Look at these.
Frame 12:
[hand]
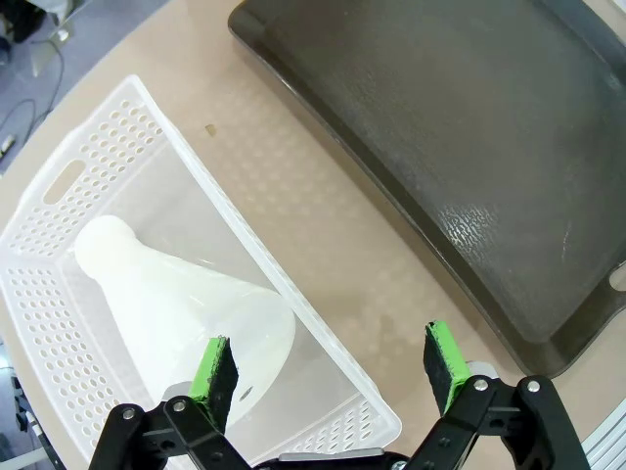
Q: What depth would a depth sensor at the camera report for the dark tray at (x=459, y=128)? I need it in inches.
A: Relative to the camera, the dark tray at (x=459, y=128) sits at a depth of 9.6 inches.
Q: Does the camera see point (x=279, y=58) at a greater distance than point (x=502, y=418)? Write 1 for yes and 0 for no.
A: 1
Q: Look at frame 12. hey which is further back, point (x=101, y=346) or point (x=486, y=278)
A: Seen from the camera, of point (x=101, y=346) and point (x=486, y=278) the further one is point (x=101, y=346).
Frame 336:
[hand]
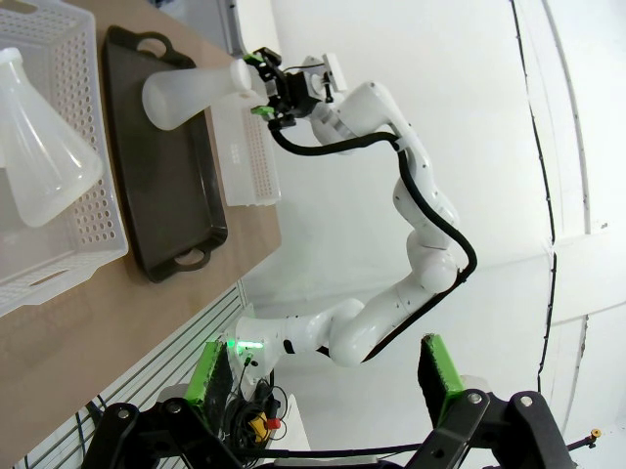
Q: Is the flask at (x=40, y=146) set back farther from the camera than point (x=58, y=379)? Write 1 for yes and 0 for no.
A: 0
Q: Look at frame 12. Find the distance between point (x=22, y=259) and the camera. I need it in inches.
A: The range from the camera to point (x=22, y=259) is 9.9 inches.
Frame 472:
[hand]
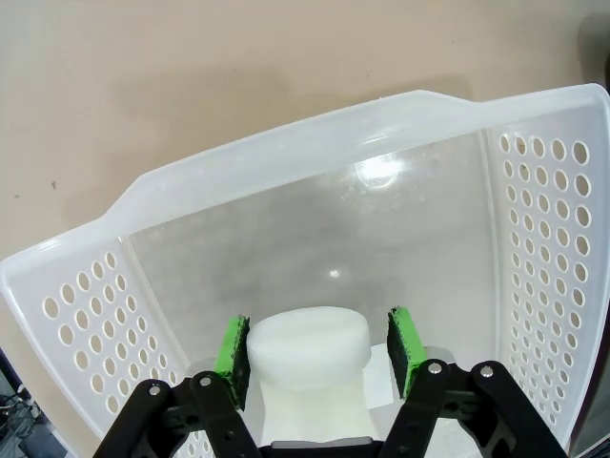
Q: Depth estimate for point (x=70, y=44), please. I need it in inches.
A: The distance between the lens and point (x=70, y=44) is 5.0 inches.
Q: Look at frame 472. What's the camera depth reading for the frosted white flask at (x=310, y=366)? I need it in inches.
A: The range from the camera to the frosted white flask at (x=310, y=366) is 4.9 inches.
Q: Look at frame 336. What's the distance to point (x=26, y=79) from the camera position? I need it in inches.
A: Measured from the camera, point (x=26, y=79) is 9.3 inches away.
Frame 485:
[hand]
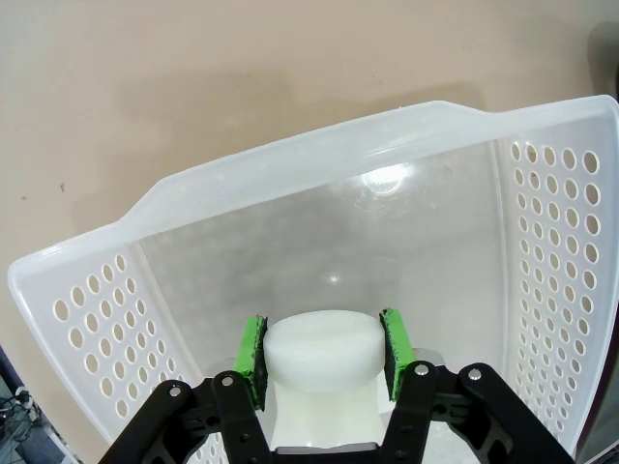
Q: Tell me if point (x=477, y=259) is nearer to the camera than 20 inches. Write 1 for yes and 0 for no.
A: 1
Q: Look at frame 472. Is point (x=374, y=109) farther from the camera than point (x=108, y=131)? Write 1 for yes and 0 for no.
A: 0
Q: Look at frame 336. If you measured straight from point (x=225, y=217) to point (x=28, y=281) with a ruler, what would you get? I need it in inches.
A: Point (x=225, y=217) and point (x=28, y=281) sit about 18.8 inches from each other.
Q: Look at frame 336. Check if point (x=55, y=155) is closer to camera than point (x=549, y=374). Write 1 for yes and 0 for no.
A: 1
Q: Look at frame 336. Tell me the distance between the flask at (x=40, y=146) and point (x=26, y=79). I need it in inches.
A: A string stretched from the flask at (x=40, y=146) to point (x=26, y=79) would measure 3.2 inches.
